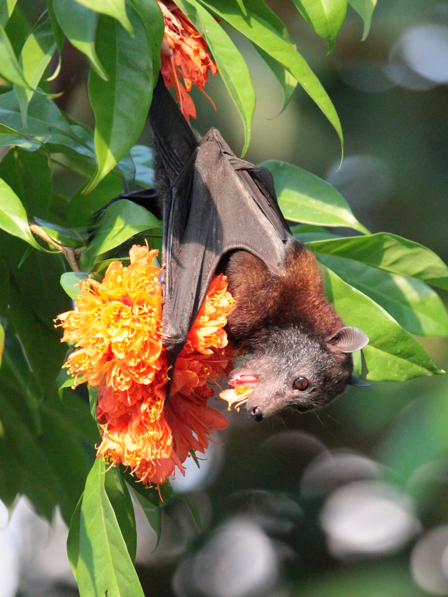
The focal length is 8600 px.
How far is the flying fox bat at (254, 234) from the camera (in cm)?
476.7
